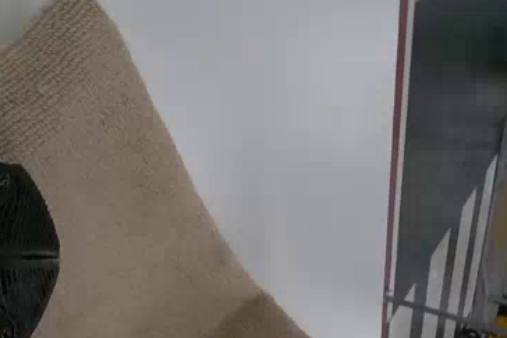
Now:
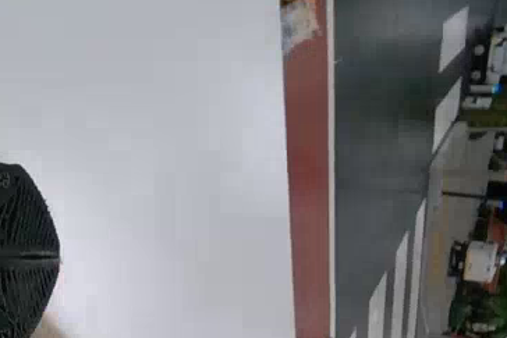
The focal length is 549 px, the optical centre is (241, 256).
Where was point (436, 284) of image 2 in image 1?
[500, 246]
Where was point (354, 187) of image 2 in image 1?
[425, 136]
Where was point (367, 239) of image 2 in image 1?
[433, 193]
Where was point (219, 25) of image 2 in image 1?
out of view
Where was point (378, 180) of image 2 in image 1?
[450, 131]
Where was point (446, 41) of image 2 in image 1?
out of view
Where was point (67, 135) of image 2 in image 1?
out of view
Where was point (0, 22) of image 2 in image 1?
out of view
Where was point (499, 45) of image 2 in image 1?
out of view
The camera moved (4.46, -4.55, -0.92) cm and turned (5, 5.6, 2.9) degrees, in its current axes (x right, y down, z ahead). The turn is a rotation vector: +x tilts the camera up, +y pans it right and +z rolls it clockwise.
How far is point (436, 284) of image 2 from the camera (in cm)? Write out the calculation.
Match in image 1: (500, 246)
Lens distortion: small
Without the rotation = (500, 246) rotated by (-5, -5.6, -2.9) degrees = (438, 282)
Parallax in x = 438 - 436 = 2 px, too small to triangulate
Depth by eye ≈ 810.2 cm
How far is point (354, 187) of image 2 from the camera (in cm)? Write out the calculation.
Match in image 1: (425, 136)
Lens distortion: small
Without the rotation = (425, 136) rotated by (-5, -5.6, -2.9) degrees = (360, 180)
Parallax in y = 180 - 187 = -7 px, too small to triangulate
Depth by eye ≈ 383.0 cm
